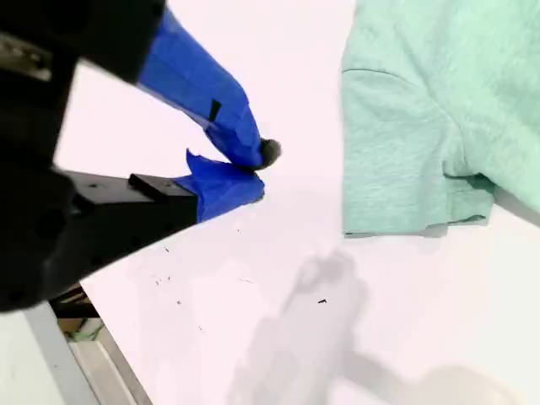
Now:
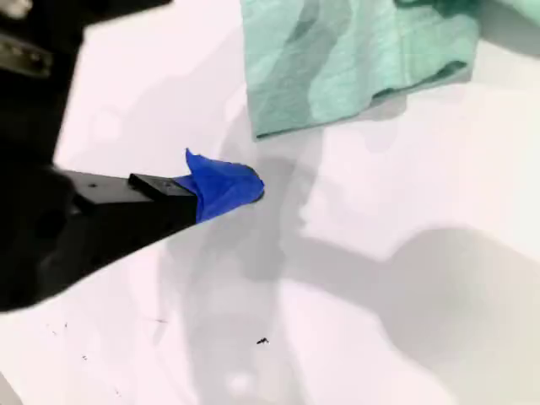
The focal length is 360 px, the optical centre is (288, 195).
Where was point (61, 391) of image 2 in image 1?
[137, 324]
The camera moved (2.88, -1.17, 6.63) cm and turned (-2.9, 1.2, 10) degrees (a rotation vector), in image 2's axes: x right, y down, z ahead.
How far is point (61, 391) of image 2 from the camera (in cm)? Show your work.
In image 1: (137, 324)
Lens distortion: too large to triangulate
Depth ≈ 20.9 cm
